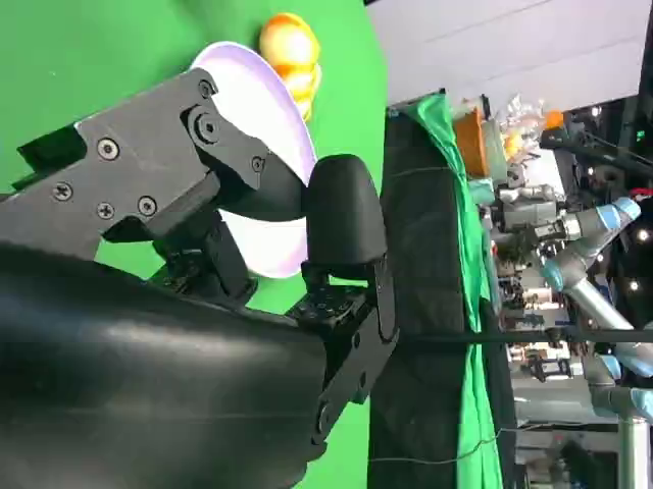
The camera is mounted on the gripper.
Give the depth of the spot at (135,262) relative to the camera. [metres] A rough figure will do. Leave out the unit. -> 0.25
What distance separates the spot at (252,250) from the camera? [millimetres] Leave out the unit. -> 332
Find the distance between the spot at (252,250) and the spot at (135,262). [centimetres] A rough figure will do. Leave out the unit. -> 10
